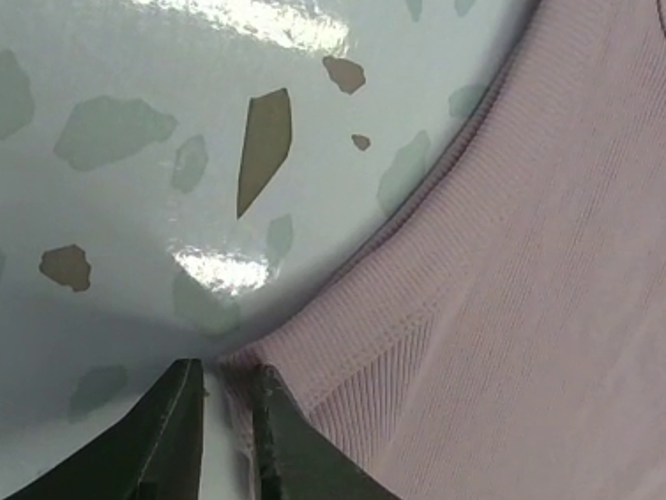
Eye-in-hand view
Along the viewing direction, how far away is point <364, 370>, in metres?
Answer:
0.170 m
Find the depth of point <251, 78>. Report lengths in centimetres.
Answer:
13.4 cm
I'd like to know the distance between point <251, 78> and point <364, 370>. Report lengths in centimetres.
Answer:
7.6 cm
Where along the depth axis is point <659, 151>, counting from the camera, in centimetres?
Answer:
20.5 cm
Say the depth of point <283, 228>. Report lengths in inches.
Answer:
5.9 in
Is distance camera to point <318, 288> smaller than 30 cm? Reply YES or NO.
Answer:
YES
